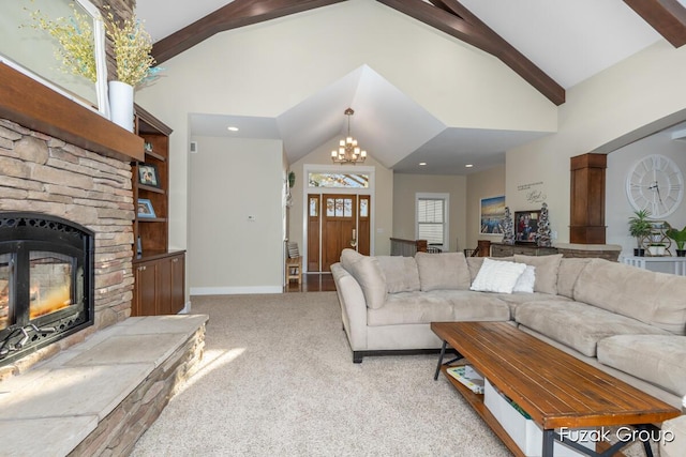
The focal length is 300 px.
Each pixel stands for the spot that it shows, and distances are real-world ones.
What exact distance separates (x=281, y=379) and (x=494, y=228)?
23.7 feet

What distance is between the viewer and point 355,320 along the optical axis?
2.73 m

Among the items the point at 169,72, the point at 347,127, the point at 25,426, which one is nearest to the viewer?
the point at 25,426

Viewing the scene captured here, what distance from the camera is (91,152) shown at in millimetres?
2232

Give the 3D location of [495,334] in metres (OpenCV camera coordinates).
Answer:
(1.13, 0.78, 2.24)

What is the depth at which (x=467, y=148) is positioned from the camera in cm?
604

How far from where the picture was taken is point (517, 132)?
16.6 ft

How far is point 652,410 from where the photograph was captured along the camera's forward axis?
1288 mm

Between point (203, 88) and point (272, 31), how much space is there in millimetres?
1255

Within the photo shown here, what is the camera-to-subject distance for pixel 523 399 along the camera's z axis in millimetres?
1354

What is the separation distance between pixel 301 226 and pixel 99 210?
548 centimetres

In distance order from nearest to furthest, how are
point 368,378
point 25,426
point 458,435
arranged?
point 25,426 → point 458,435 → point 368,378

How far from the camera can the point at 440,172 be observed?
8.80 m

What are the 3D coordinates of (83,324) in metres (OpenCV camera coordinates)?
(-1.82, 0.68, 2.13)

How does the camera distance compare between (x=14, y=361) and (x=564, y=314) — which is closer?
(x=14, y=361)

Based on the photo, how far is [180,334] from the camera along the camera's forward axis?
2.26 m

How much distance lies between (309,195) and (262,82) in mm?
3712

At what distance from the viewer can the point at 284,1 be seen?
155 inches

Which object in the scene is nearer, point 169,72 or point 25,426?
point 25,426

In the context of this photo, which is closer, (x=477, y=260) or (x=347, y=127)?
(x=477, y=260)

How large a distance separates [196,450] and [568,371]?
205 cm

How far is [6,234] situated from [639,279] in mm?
4394

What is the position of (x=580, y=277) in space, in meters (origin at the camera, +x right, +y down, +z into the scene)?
(2.42, 0.50, 3.10)
